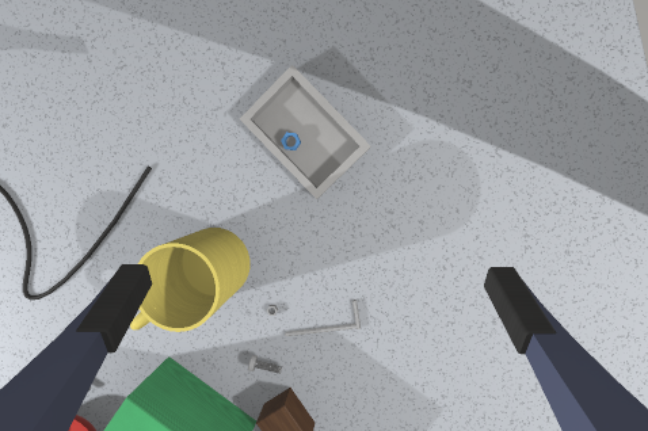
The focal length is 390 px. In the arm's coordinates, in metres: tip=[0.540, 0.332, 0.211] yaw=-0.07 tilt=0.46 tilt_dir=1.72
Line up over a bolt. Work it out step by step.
Bolt: at (263, 365)
Spot straight below the gripper: (347, 205)
Offset right in the picture ~ -0.082 m
Offset up in the picture ~ -0.162 m
Picture right, in the arm's axes = (cos(yaw), sin(yaw)) = (cos(-0.07), sin(-0.07)) = (0.998, -0.070)
Picture up, in the arm's axes = (-sin(yaw), cos(yaw)) = (0.070, 0.998)
Move = offset right * picture right + offset up * picture up = -0.082 * (0.998, -0.070) + (-0.162) * (0.070, 0.998) = (-0.093, -0.156) m
New position = tip + move = (0.540, 0.332) + (-0.093, -0.156) = (0.447, 0.176) m
Distance to move = sqrt((-0.093)**2 + (-0.156)**2) = 0.182 m
Lined up before moving (within 0.02 m)? 0.182 >= 0.02, so no
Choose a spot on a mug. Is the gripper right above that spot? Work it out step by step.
Mug: at (191, 278)
Spot straight below the gripper: (347, 205)
Offset right in the picture ~ -0.157 m
Offset up in the picture ~ -0.078 m
Picture right, in the arm's axes = (cos(yaw), sin(yaw)) = (cos(-0.07), sin(-0.07)) = (0.998, -0.070)
Picture up, in the arm's axes = (-sin(yaw), cos(yaw)) = (0.070, 0.998)
Move = offset right * picture right + offset up * picture up = -0.157 * (0.998, -0.070) + (-0.078) * (0.070, 0.998) = (-0.162, -0.067) m
New position = tip + move = (0.540, 0.332) + (-0.162, -0.067) = (0.378, 0.265) m
Distance to move = sqrt((-0.162)**2 + (-0.067)**2) = 0.175 m
Lined up (within 0.02 m)? 0.175 >= 0.02, so no
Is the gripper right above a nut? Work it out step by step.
Nut: at (297, 141)
Spot straight below the gripper: (347, 205)
Offset right in the picture ~ -0.048 m
Offset up in the picture ~ 0.060 m
Picture right, in the arm's axes = (cos(yaw), sin(yaw)) = (cos(-0.07), sin(-0.07)) = (0.998, -0.070)
Picture up, in the arm's axes = (-sin(yaw), cos(yaw)) = (0.070, 0.998)
Move = offset right * picture right + offset up * picture up = -0.048 * (0.998, -0.070) + 0.060 * (0.070, 0.998) = (-0.044, 0.063) m
New position = tip + move = (0.540, 0.332) + (-0.044, 0.063) = (0.496, 0.395) m
Distance to move = sqrt((-0.044)**2 + 0.063**2) = 0.077 m
Lined up (within 0.02 m)? 0.077 >= 0.02, so no
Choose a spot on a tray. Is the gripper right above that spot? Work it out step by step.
Tray: at (313, 129)
Spot straight below the gripper: (347, 205)
Offset right in the picture ~ -0.034 m
Offset up in the picture ~ 0.073 m
Picture right, in the arm's axes = (cos(yaw), sin(yaw)) = (cos(-0.07), sin(-0.07)) = (0.998, -0.070)
Picture up, in the arm's axes = (-sin(yaw), cos(yaw)) = (0.070, 0.998)
Move = offset right * picture right + offset up * picture up = -0.034 * (0.998, -0.070) + 0.073 * (0.070, 0.998) = (-0.029, 0.075) m
New position = tip + move = (0.540, 0.332) + (-0.029, 0.075) = (0.511, 0.407) m
Distance to move = sqrt((-0.029)**2 + 0.075**2) = 0.080 m
Lined up (within 0.02 m)? 0.080 >= 0.02, so no
